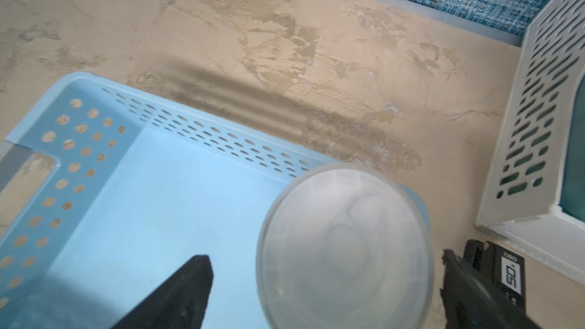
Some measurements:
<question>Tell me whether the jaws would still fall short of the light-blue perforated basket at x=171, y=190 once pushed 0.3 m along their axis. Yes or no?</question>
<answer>No</answer>
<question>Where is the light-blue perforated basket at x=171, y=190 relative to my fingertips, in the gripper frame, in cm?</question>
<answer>15.6 cm to the left; 7.2 cm down; 13.3 cm forward</answer>
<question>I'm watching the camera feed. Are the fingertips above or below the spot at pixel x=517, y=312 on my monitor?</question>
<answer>Above</answer>
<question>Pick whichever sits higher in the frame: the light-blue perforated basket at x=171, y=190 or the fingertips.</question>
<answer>The light-blue perforated basket at x=171, y=190</answer>
